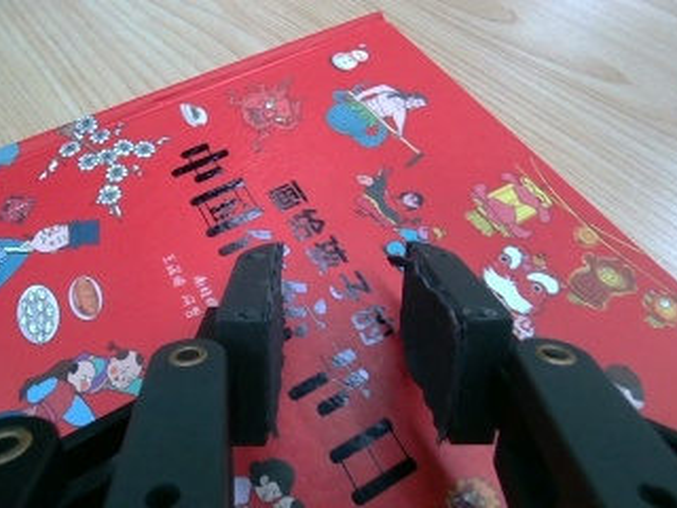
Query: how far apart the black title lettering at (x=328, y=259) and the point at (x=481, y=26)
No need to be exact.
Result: approx 136 millimeters
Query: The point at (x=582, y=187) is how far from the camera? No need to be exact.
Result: Close to 152 millimeters.
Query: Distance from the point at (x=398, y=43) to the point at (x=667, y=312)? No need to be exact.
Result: Around 121 millimeters.
